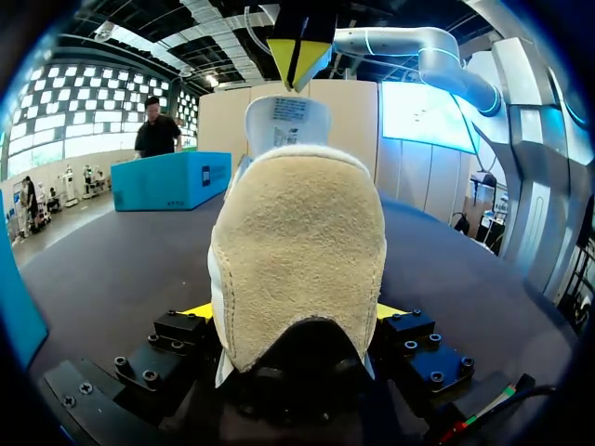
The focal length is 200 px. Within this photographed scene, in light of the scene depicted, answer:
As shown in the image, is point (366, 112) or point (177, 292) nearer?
point (177, 292)

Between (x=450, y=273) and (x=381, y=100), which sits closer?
(x=450, y=273)

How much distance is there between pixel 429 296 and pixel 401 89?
2.155 meters

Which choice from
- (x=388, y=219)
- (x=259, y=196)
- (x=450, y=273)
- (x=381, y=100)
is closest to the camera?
(x=259, y=196)

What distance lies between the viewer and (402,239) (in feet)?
1.004

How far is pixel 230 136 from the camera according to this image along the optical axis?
2.316 m

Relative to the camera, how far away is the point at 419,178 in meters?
2.085

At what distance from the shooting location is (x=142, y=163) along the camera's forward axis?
0.364m

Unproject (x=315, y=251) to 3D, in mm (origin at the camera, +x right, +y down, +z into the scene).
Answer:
(7, 8, 67)

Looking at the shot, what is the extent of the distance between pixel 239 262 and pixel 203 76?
7.257 m

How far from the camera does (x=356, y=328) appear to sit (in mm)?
68

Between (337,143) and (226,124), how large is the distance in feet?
4.886

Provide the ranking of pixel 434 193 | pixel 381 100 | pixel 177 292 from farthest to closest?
pixel 434 193 → pixel 381 100 → pixel 177 292

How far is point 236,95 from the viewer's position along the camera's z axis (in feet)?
6.898

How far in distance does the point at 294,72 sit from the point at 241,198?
0.102 meters

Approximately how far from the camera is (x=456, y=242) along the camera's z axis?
0.960ft

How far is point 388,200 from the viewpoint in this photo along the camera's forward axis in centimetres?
61.8

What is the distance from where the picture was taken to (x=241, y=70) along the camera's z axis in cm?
433.0

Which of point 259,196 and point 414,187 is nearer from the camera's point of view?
point 259,196

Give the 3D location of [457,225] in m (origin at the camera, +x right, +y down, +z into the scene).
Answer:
(2.170, -0.032, 1.973)

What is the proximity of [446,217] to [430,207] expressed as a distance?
1.131 feet

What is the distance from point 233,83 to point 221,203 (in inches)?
270.94

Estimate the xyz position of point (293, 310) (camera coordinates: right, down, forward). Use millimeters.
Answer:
(-1, 29, 65)
